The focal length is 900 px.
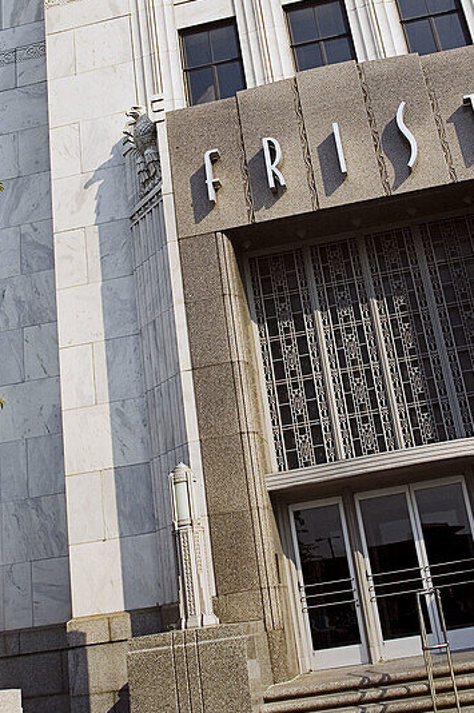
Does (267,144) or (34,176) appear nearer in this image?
(267,144)

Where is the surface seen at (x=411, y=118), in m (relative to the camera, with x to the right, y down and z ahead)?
(2.86, -3.88, 14.23)

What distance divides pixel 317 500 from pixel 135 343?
3973mm

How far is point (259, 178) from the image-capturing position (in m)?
14.6

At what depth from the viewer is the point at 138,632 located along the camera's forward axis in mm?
14451

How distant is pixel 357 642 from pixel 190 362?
196 inches

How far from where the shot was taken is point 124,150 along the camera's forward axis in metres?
16.3

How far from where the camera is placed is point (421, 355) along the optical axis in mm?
14577

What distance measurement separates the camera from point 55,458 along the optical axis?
16.7 metres

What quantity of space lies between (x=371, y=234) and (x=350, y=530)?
4853mm

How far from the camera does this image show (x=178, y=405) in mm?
14370

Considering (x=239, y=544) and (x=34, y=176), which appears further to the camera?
(x=34, y=176)

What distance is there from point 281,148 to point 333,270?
2260mm

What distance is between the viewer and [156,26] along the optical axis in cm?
1669

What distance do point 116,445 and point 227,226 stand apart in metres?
4.04

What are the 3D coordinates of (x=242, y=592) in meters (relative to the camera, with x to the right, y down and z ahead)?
(0.09, 3.31, 13.54)

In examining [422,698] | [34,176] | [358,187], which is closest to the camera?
[422,698]

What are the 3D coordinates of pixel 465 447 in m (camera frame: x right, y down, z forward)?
(3.41, 1.32, 13.70)

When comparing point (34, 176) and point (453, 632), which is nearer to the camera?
point (453, 632)

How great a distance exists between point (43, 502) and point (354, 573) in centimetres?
565

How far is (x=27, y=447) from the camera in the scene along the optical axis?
16936mm

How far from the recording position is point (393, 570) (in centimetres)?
1470

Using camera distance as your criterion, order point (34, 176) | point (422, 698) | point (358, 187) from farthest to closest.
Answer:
point (34, 176) > point (358, 187) > point (422, 698)
